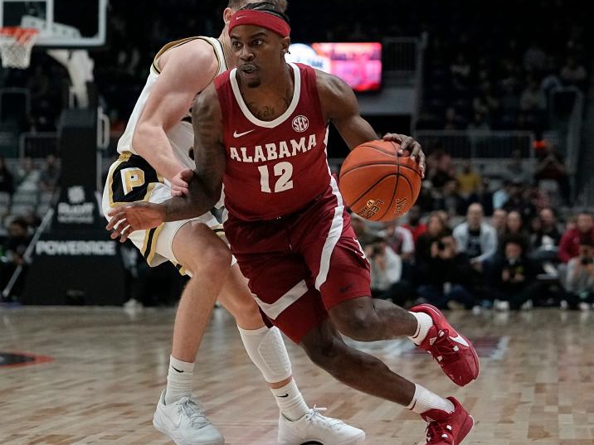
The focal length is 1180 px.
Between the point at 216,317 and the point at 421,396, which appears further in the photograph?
the point at 216,317

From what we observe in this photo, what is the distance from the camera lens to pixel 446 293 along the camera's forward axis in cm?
1499

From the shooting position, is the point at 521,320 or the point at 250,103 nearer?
the point at 250,103

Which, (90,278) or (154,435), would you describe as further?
(90,278)

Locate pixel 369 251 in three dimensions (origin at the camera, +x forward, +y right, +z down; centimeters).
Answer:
(1443, 89, 36)

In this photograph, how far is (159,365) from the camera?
25.9 ft

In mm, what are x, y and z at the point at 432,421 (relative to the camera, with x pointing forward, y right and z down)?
(4339, 499, 733)

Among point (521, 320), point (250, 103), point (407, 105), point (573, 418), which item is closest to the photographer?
point (250, 103)

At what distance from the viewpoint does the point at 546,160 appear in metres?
19.2

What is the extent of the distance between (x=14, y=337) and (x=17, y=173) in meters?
11.0

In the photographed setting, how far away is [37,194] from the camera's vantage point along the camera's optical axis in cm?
1994

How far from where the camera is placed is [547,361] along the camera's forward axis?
818 cm

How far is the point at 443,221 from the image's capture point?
49.3ft

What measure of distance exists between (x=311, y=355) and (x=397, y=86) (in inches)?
792

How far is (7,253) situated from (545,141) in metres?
9.09

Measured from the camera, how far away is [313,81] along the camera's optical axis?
14.4 ft

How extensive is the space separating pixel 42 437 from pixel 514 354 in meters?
4.75

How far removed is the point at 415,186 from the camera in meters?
4.23

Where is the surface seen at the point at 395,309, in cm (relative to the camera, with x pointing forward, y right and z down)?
(433, 36, 32)

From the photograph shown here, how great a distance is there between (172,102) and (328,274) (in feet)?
3.49

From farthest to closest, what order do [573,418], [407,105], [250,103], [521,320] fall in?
[407,105], [521,320], [573,418], [250,103]

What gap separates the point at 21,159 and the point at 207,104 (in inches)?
677

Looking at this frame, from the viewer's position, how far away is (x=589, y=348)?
926 centimetres
